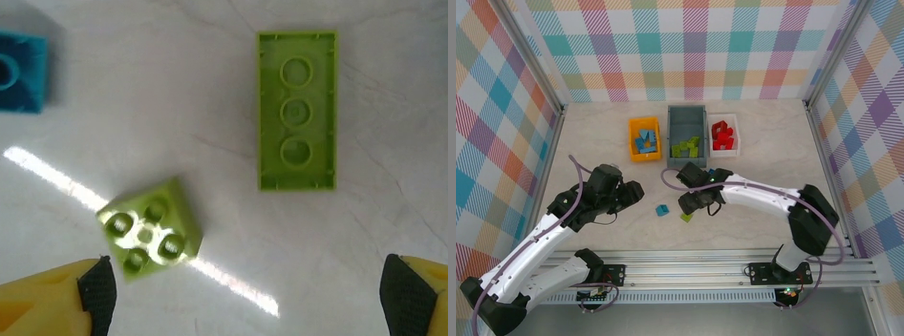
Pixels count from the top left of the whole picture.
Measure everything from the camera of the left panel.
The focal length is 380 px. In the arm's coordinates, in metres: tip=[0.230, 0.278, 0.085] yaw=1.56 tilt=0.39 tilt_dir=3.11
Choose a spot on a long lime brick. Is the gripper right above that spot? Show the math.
Long lime brick: at (296, 111)
Spot straight below the gripper: (244, 203)
Error right in the image ≈ 0.021 m
Error up in the image ≈ 0.040 m
Image right, in the arm's axes = (cos(yaw), sin(yaw)) = (cos(1.56), sin(1.56)) = (0.011, 1.000)
Image up, in the arm's axes = (-sin(yaw), cos(yaw)) = (-1.000, 0.011)
Move = error right * image right + error up * image up = 0.021 * (0.011, 1.000) + 0.040 * (-1.000, 0.011) = (-0.040, 0.021) m
New position = tip + move = (0.230, 0.278) + (-0.040, 0.021) = (0.190, 0.299) m
Length of the move = sqrt((-0.040)^2 + 0.021^2) = 0.045 m
Lined up (within 0.02 m)? 0.045 >= 0.02, so no
